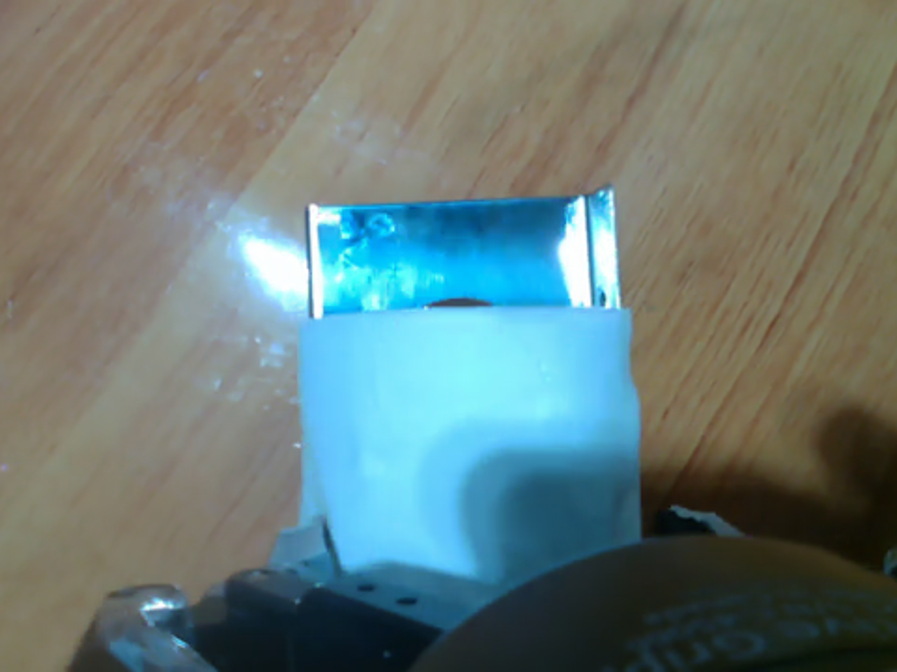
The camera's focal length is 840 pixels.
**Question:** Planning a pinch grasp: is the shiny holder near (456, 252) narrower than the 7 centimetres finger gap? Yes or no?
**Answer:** Yes.

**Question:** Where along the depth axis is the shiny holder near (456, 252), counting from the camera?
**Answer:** Approximately 11.4 inches.

